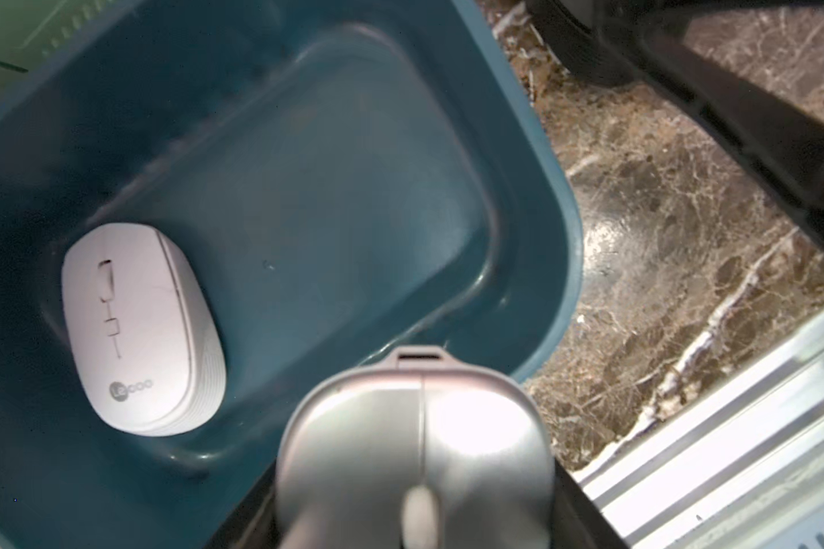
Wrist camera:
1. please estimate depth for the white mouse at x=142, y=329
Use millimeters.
173 mm
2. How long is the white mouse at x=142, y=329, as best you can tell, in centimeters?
9.6 cm
